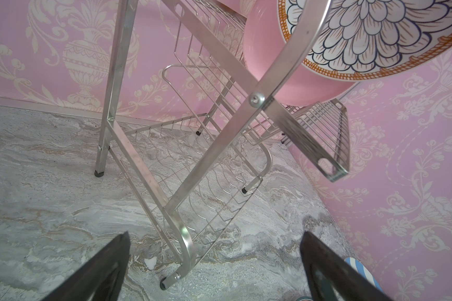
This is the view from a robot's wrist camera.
Centering the claw on the petal-patterned plate @ x=388, y=28 means moving it 9 inches right and 4 inches up.
The distance from the fingertips to the dish rack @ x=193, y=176 is 3 inches.
The pink plate @ x=308, y=88 sits 11 inches from the gripper's fingertips.
Depth-wise, along the approach, the petal-patterned plate @ x=388, y=28 lies in front of the fingers by 7 inches.
